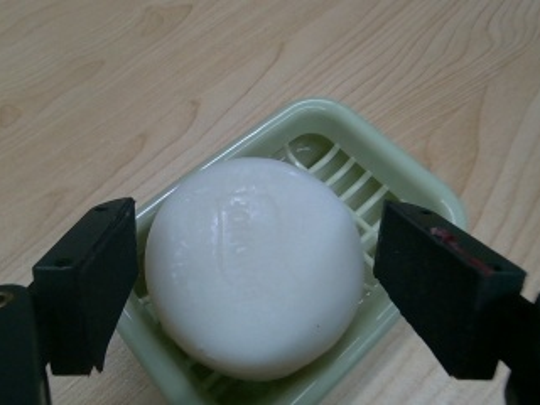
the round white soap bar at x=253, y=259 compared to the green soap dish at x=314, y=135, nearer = round white soap bar
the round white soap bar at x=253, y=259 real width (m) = 0.06
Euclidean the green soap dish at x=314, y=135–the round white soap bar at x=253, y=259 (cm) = 8
